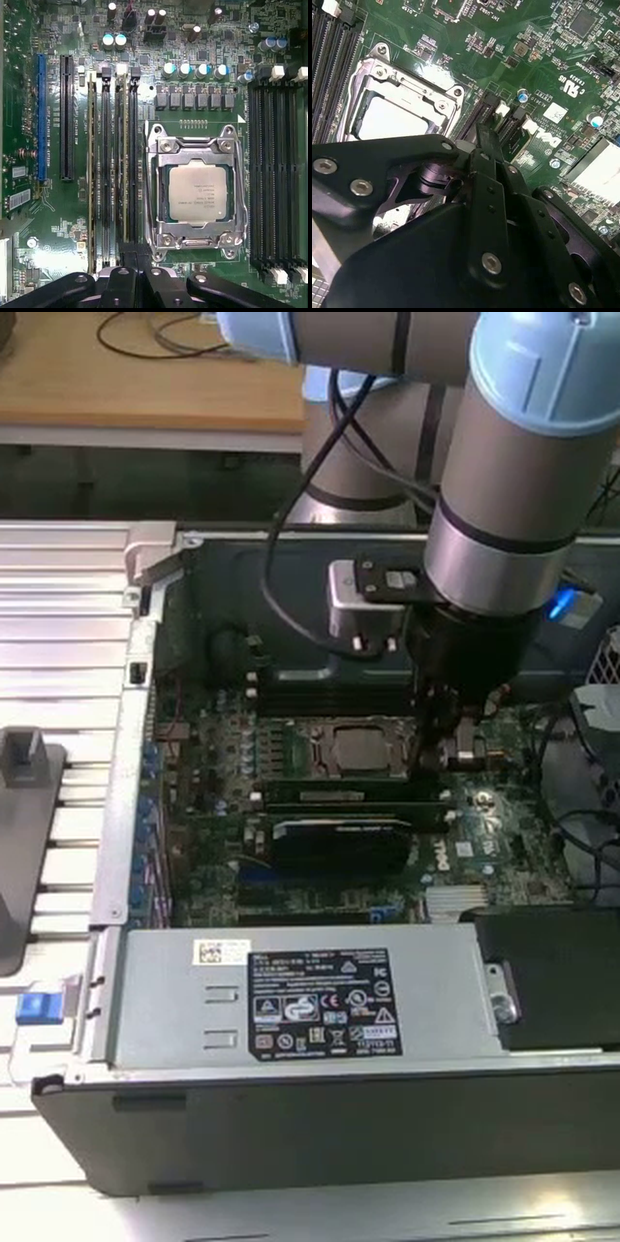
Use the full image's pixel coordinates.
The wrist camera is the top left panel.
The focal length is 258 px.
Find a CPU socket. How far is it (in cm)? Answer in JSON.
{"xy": [196, 187], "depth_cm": 18.8}
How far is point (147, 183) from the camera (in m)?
0.191
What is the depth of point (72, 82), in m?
0.189
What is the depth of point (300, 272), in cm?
18.3
